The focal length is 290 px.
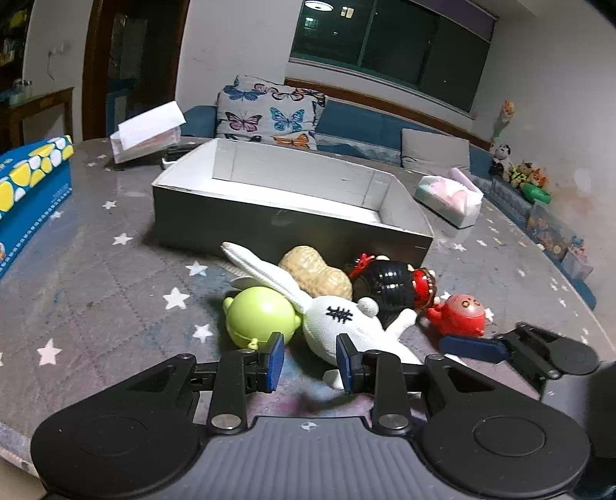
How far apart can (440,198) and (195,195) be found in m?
0.444

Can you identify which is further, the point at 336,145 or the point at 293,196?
the point at 336,145

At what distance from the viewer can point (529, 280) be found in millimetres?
410

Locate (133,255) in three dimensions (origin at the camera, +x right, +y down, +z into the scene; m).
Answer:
(-0.187, -0.016, 0.259)

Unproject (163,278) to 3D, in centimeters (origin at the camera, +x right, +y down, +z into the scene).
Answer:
(-13.9, 0.8, 24.6)

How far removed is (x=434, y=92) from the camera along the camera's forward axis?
7.835 feet

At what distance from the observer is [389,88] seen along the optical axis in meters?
2.210

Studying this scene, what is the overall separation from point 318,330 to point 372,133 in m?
2.059

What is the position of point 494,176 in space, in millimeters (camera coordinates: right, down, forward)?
(1641, -835, 2069)

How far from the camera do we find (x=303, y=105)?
5.082 feet

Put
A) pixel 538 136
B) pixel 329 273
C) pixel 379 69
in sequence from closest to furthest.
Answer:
pixel 329 273
pixel 538 136
pixel 379 69

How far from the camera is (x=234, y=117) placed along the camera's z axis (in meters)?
1.484

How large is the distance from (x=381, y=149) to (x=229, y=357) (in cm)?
212.6

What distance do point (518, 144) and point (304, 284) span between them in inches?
109.79

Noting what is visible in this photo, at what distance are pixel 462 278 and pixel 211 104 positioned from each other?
2.053 meters

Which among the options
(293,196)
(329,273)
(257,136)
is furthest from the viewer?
(257,136)

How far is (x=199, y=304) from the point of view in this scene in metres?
0.234

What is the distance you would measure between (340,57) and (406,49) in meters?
0.704

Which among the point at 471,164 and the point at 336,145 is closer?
the point at 336,145

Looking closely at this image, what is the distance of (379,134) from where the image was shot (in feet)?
6.281

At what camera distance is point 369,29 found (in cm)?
195.2

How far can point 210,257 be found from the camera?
28.4 centimetres

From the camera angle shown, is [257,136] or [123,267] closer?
[123,267]
